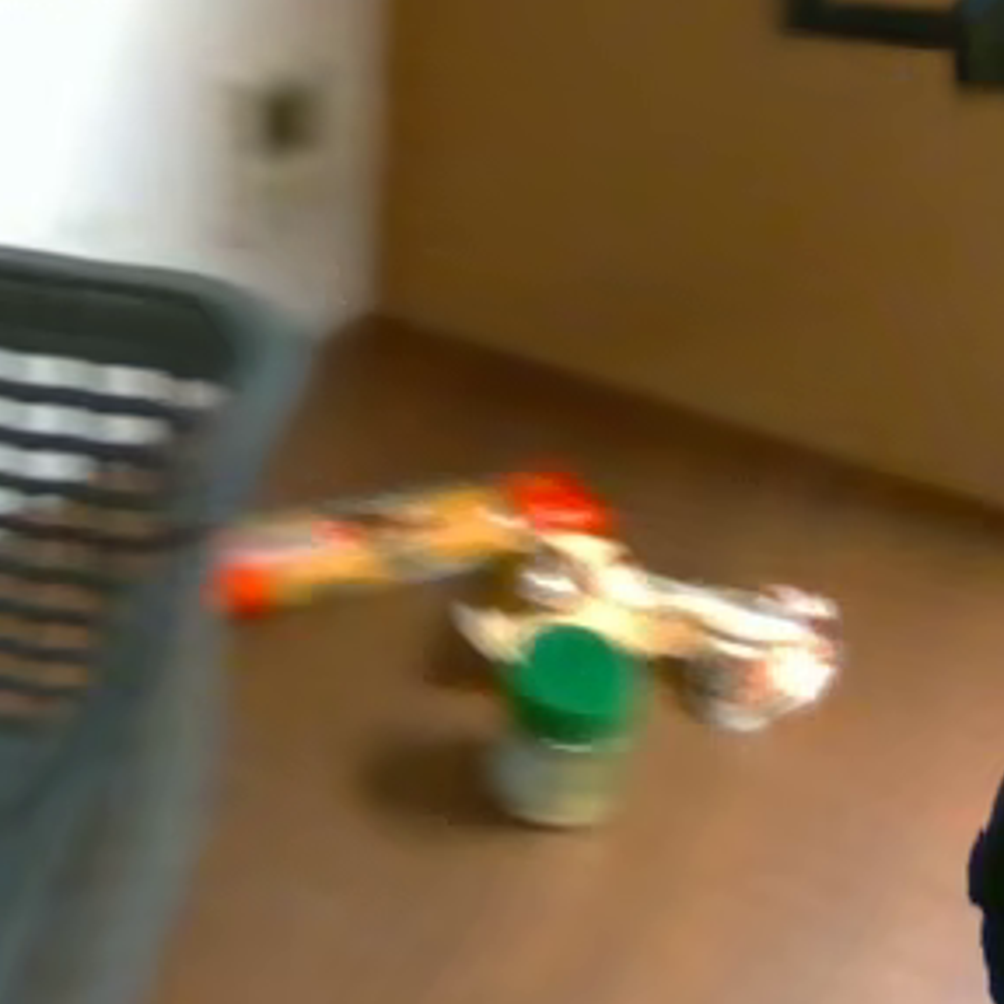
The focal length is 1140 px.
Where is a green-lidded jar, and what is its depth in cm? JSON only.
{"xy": [575, 680], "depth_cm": 56.3}
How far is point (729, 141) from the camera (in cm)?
89.7
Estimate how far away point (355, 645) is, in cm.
69.9
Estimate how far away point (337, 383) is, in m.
0.990
